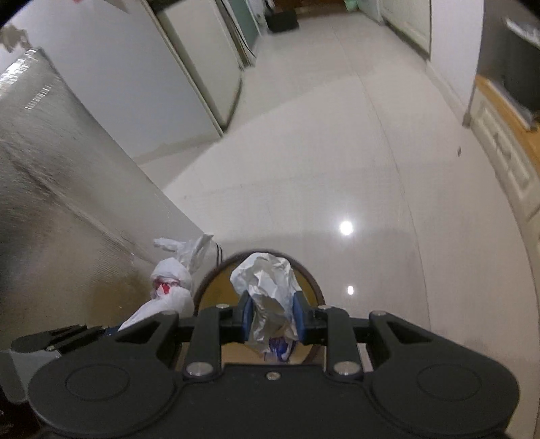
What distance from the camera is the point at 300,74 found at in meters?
1.17

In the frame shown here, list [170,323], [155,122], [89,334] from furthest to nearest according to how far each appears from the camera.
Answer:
[155,122], [89,334], [170,323]

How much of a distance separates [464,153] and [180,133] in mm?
1191

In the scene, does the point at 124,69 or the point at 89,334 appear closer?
the point at 89,334

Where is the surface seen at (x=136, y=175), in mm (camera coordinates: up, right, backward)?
(118, -279, -440)

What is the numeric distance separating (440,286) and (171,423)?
27.75 inches

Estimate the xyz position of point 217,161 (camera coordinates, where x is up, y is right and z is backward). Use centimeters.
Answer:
(30.0, -24.3, -99.9)

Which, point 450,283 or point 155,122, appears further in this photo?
point 155,122

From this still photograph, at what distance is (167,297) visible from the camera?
219mm

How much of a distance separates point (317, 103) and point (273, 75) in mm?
442

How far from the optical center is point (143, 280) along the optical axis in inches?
16.81

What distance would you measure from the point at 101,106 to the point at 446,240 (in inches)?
56.04

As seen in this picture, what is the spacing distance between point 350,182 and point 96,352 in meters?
0.81

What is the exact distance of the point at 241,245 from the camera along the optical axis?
30.93 inches

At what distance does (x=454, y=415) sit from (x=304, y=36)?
6.928 ft

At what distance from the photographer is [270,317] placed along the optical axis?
131mm

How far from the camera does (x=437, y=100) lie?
2.796 feet

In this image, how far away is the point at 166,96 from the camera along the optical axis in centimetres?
83.9

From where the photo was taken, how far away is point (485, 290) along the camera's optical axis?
1.669 ft

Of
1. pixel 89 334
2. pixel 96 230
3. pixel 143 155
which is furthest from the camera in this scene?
pixel 143 155

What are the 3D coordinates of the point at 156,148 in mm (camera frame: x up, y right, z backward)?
(427, -593, -1099)

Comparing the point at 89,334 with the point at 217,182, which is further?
the point at 217,182

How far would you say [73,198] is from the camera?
283 millimetres
